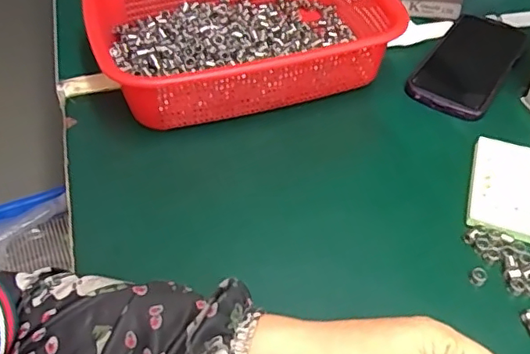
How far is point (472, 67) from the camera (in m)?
0.57
